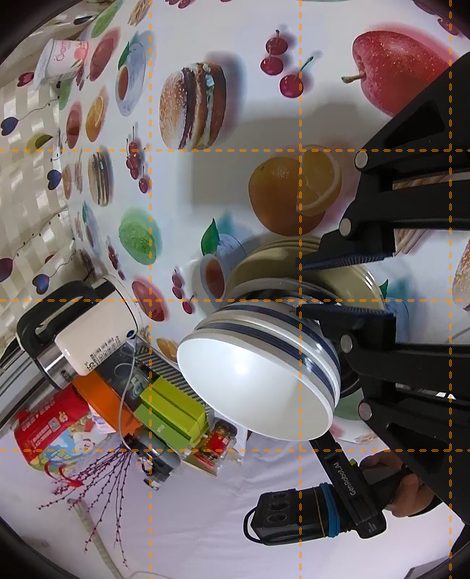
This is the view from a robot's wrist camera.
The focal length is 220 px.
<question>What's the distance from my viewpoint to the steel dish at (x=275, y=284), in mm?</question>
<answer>134</answer>
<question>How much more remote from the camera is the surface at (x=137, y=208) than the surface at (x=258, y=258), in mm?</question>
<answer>88</answer>
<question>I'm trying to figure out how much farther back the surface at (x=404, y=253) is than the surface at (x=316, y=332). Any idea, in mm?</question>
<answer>22</answer>
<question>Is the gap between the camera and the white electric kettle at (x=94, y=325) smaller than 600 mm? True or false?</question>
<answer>True</answer>
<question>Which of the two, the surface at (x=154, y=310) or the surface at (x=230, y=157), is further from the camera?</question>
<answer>surface at (x=154, y=310)</answer>
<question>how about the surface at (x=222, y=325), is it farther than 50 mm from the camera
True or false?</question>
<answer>True</answer>
